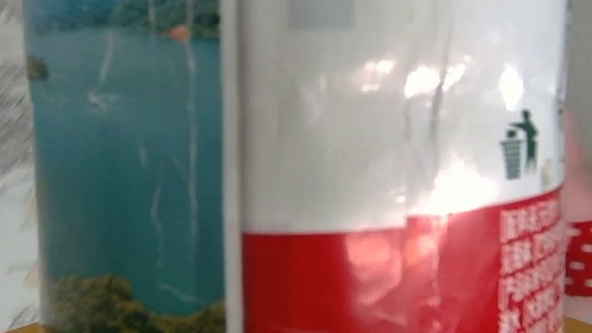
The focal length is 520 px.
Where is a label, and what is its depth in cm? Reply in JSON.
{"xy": [309, 249], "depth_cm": 4.8}
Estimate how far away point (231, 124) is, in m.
0.049
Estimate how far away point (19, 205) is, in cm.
29.7
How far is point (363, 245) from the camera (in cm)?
4.9
